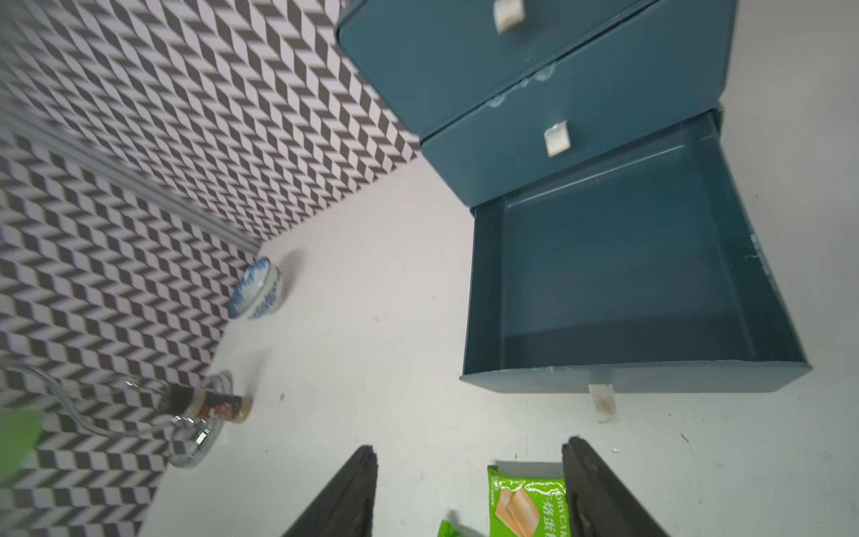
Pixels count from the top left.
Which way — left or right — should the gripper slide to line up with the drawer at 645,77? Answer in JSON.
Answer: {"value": "right"}
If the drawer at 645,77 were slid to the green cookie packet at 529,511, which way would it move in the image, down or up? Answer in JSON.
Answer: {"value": "down"}
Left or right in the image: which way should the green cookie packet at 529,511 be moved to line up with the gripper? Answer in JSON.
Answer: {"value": "left"}
